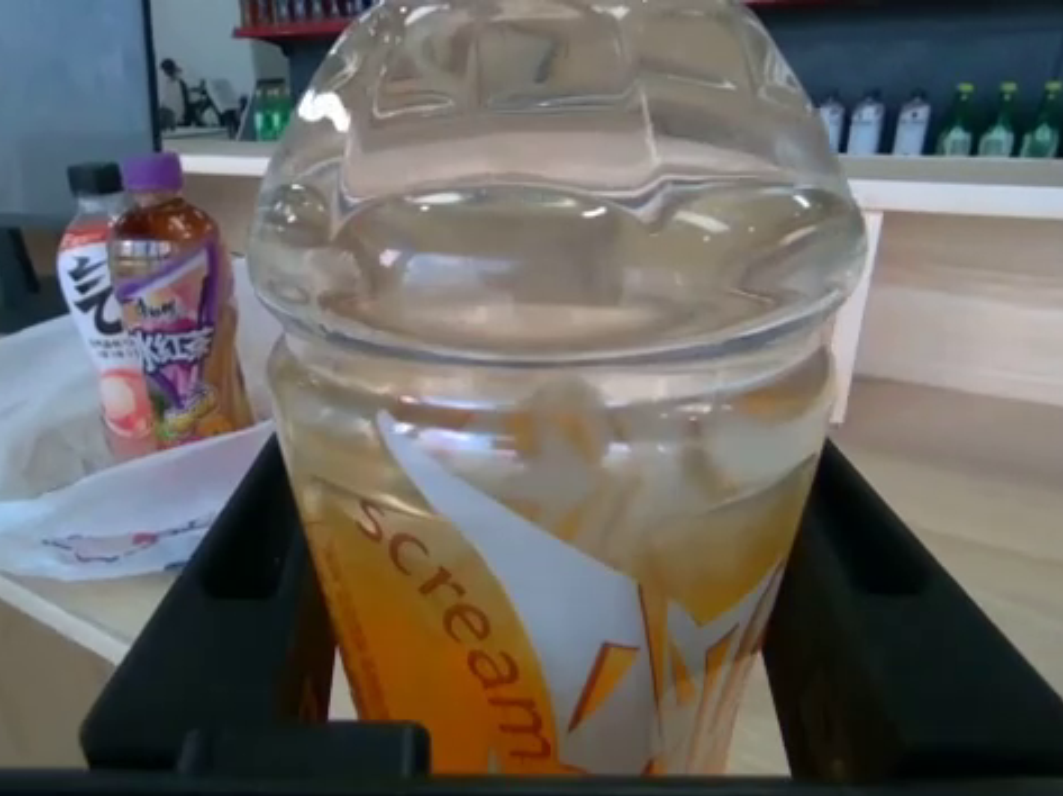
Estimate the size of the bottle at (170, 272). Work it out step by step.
Real size ≈ 16.4 cm
Edges: (140, 157), (214, 435)
Size in the image = √((214 - 140)² + (435 - 157)²) = 288 px
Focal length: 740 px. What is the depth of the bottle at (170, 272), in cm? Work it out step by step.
Depth = focal length · real size / size in the image = 740 · 16.4 / 288 = 42.1 cm
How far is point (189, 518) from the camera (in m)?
0.428
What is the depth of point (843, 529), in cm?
9.2
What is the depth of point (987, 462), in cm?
52.2
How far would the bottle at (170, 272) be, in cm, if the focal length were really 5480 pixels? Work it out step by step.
Depth = focal length · real size / size in the image = 5480 · 16.4 / 288 = 312.1 cm
